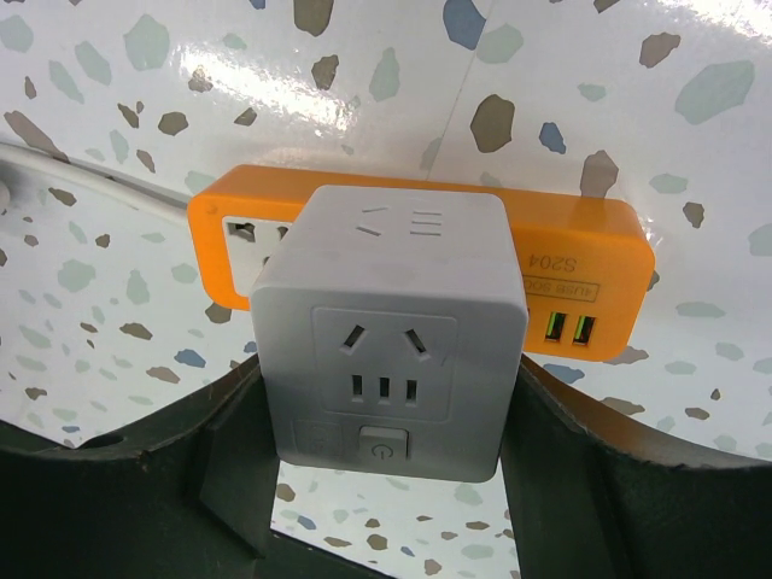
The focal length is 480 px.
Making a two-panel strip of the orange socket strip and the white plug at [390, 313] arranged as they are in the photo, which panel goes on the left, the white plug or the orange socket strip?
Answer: the white plug
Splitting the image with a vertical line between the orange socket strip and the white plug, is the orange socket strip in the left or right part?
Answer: right
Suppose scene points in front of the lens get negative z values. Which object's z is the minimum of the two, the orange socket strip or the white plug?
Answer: the orange socket strip
